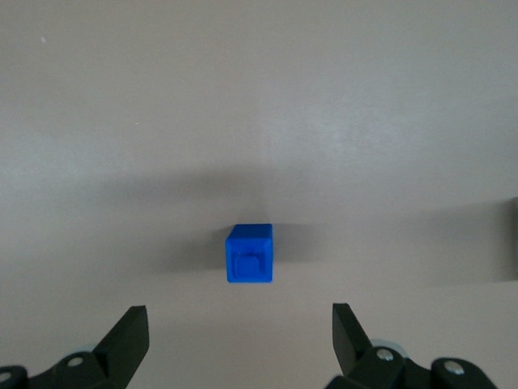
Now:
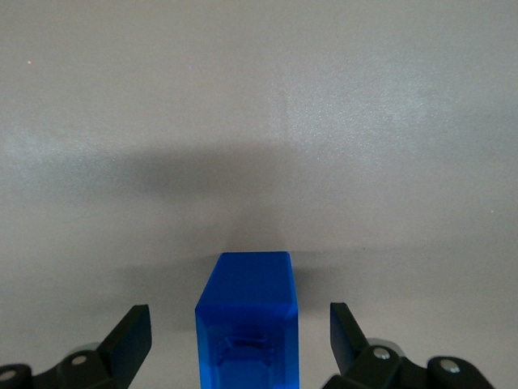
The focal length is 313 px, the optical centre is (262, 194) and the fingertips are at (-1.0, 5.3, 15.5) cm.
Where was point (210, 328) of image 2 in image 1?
[232, 248]
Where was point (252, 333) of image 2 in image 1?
[251, 251]
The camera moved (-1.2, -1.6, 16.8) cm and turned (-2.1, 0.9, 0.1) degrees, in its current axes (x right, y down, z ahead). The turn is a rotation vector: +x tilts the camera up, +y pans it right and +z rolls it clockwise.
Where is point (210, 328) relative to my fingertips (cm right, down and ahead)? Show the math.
In image 1: (232, 248)
Lens distortion: small
With the camera's turn undone = (232, 248) rotated by (2.1, -0.9, -0.1) degrees = (227, 236)
Parallax in y = 236 - 328 = -92 px
Pixels from centre = 236 - 194 = 42 px
Depth = (focal length * move down - pixels from centre * move ahead) / parallax = (313 * (-1.6) - 42 * 16.8) / (-92) = (-500.8 - 705.6) / (-92) = -1206.4 / (-92) = 13.1 cm
Right of the camera = (x - centre x) * depth / focal length = (210 - 262) * 13.1 / 313 = -2.2 cm
Down from the camera = (y - centre y) * depth / focal length = (328 - 194) * 13.1 / 313 = 5.6 cm
From the fingertips = (right, down, depth) - fingertips = (-2.2, 5.6, 13.1) - (-1.0, 5.3, 15.5) = (-1.2, 0.3, -2.4) cm
Is that point where the fingertips would close? yes
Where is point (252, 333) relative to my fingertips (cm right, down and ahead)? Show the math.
In image 1: (251, 251)
Lens distortion: small
With the camera's turn undone = (251, 251) rotated by (2.1, -0.9, -0.1) degrees = (246, 239)
Parallax in y = 239 - 333 = -94 px
Pixels from centre = 239 - 194 = 45 px
Depth = (focal length * move down - pixels from centre * move ahead) / parallax = (313 * (-1.6) - 45 * 16.8) / (-94) = (-500.8 - 756) / (-94) = -1256.8 / (-94) = 13.4 cm
Right of the camera = (x - centre x) * depth / focal length = (252 - 262) * 13.4 / 313 = -0.4 cm
Down from the camera = (y - centre y) * depth / focal length = (333 - 194) * 13.4 / 313 = 6.0 cm
From the fingertips = (right, down, depth) - fingertips = (-0.4, 6.0, 13.4) - (-1.0, 5.3, 15.5) = (0.6, 0.7, -2.1) cm
Is that point where the fingertips would close? yes
